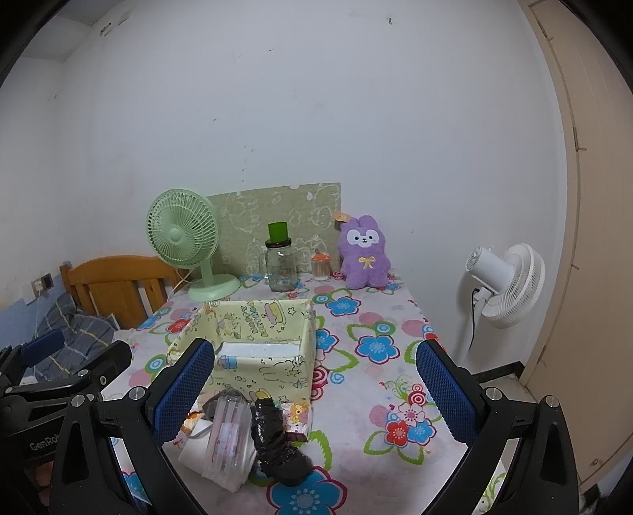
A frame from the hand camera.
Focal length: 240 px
Prompt: what is distance between pixel x=486, y=246 and pixel x=435, y=197
A: 0.188 metres
B: 0.297 metres
Response: B: 0.297 metres

Prompt: How far is pixel x=487, y=341 to pixel x=243, y=459?
A: 1.160 metres
B: 1.719 metres
C: 0.783 metres
Response: A: 1.160 metres

Prompt: So is pixel x=294, y=130 further from the camera than 1.1 metres, would you say?
A: Yes
B: No
Response: B: No

Prompt: Please determine how far apart pixel x=294, y=130 and pixel x=428, y=409 are.
A: 0.767 metres
B: 1.081 metres
Response: A: 0.767 metres

Prompt: Compute the depth of pixel x=486, y=246 in camera coordinates.
A: 1.874 metres
B: 1.191 metres
C: 2.947 metres
D: 0.758 metres
Response: D: 0.758 metres

Prompt: How far away from the viewer does pixel x=243, y=459 sit?
A: 0.352 metres
B: 0.197 metres
C: 0.110 metres
Response: B: 0.197 metres

